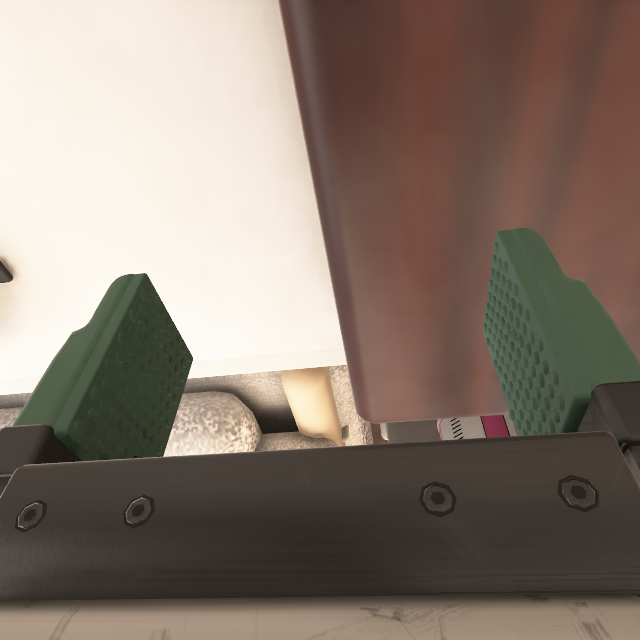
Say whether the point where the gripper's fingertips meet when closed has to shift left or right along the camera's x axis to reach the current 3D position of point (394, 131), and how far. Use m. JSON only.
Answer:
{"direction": "right", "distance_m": 0.025}

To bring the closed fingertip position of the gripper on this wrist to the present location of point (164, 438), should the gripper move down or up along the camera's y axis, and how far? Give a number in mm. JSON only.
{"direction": "down", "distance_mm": 39}

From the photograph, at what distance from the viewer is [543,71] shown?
0.14 meters

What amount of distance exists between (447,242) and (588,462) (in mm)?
138

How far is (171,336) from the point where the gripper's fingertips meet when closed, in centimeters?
4.8

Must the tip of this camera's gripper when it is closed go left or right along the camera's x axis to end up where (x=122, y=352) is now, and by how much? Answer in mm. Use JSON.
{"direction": "left", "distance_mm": 50}

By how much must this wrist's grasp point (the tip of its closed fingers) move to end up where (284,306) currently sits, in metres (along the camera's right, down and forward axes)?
(-0.032, -0.007, 0.259)

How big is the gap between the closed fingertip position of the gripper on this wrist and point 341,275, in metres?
0.07

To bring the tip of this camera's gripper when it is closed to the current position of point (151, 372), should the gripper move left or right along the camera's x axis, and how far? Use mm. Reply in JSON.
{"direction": "left", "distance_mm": 48}

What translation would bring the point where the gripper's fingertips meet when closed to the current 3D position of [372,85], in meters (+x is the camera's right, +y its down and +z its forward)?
(0.016, -0.072, 0.013)

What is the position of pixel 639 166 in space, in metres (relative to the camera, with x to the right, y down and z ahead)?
(0.117, -0.056, 0.161)

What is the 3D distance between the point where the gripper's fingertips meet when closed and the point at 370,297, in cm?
8.1

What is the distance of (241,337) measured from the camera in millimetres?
420

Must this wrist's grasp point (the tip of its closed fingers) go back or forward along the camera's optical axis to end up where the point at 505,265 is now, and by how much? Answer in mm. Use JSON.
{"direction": "back", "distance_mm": 26}

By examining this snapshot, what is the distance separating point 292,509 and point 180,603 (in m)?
0.02

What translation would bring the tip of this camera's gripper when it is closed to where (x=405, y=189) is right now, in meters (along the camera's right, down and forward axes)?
(0.032, -0.045, 0.039)

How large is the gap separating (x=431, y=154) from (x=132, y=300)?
0.11 m

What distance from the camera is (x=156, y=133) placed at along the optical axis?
0.29 meters

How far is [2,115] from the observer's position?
0.28 metres

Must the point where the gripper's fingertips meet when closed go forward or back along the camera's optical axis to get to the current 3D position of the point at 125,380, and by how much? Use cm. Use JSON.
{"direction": "back", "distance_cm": 2.2}
